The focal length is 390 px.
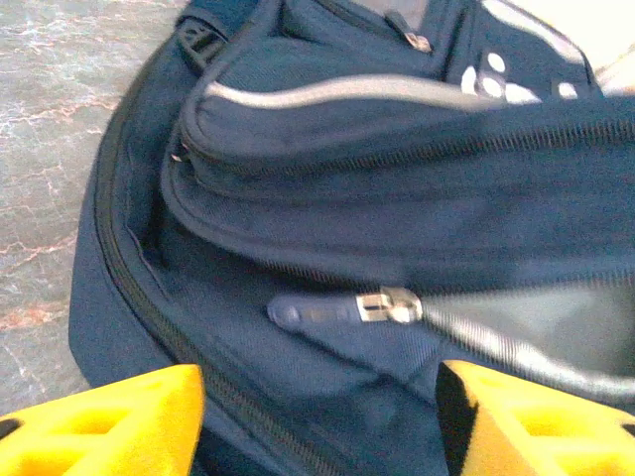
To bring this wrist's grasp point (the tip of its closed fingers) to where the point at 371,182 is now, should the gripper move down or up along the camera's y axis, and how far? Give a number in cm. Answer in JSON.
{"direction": "up", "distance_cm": 5.3}

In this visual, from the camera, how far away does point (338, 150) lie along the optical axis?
127 millimetres

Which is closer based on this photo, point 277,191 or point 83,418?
point 83,418

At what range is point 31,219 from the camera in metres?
0.19

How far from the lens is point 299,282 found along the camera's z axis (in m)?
0.14

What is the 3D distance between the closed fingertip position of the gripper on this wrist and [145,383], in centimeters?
3.9

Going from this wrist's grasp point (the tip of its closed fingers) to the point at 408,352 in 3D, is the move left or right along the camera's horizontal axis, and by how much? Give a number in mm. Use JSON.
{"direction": "right", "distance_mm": 31}

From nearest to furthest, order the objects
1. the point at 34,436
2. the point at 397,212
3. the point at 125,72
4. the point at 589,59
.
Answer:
the point at 34,436 → the point at 397,212 → the point at 125,72 → the point at 589,59

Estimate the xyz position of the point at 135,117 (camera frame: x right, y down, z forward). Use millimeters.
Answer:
(-83, -57, 182)

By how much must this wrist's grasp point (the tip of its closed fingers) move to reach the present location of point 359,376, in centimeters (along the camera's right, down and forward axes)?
(1.5, 1.2, 3.8)

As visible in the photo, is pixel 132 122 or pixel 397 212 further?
pixel 132 122

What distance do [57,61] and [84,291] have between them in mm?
161

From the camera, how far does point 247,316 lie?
142 mm

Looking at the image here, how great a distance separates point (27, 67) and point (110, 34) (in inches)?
2.28

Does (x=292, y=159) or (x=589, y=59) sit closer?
(x=292, y=159)

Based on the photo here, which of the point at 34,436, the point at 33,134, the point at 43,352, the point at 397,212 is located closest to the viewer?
the point at 34,436

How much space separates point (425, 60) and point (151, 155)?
0.672 feet

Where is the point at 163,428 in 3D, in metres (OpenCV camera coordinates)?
(-0.029, 0.037, 0.075)

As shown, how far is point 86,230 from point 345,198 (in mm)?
106

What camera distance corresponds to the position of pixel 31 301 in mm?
176

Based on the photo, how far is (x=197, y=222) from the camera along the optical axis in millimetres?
148

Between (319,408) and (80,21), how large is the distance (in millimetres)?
274

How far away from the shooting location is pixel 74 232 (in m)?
0.20

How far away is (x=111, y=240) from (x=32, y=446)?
103 mm

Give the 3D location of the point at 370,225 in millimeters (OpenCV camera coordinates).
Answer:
(19, -4, 128)

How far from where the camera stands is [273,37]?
0.24 m

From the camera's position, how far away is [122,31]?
10.14 inches
